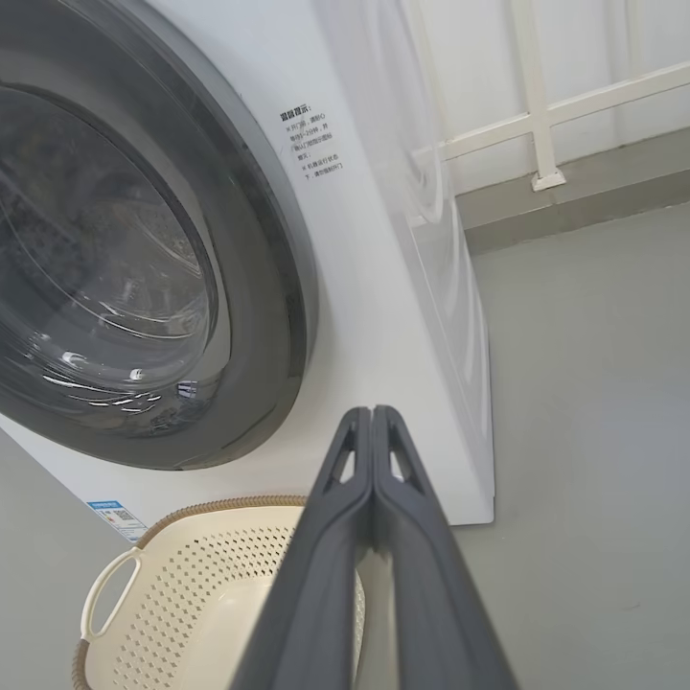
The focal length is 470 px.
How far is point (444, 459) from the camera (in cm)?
45.9
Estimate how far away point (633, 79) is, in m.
0.866
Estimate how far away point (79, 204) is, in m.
0.391
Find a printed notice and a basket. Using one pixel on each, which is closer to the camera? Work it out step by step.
Printed notice: pixel (307, 127), depth ~ 29.2 cm
Basket: pixel (167, 645), depth ~ 50.7 cm
Comparison: 29.2 < 50.7
Closer: printed notice
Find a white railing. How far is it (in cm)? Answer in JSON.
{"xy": [545, 113], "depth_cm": 90.2}
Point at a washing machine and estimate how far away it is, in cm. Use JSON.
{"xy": [120, 185], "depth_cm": 36.6}
